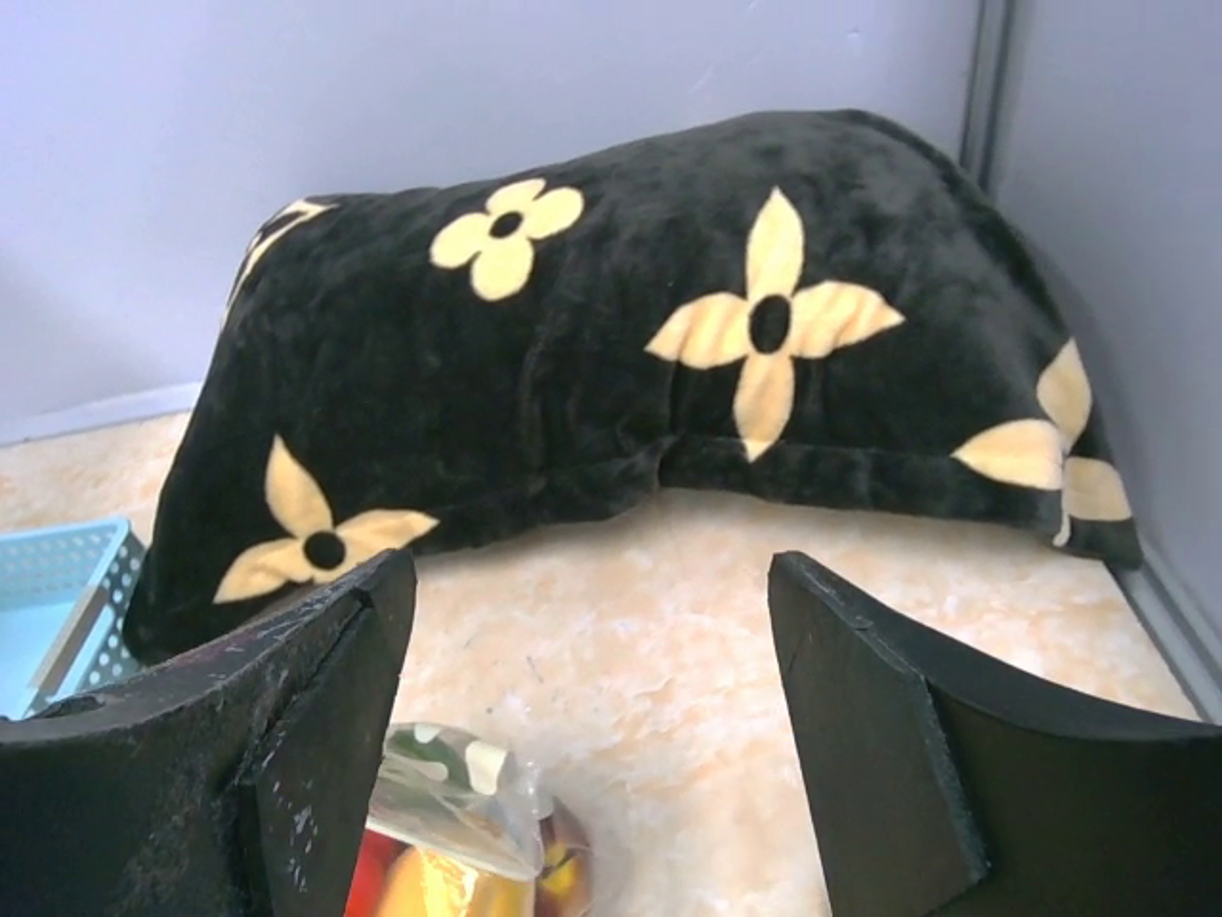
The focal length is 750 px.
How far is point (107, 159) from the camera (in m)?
0.66
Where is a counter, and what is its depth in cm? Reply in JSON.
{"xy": [631, 660], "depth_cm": 48.9}
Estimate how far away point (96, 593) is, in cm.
51.8
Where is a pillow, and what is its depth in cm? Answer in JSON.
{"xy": [631, 363], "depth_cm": 46.9}
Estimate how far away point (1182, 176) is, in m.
0.42
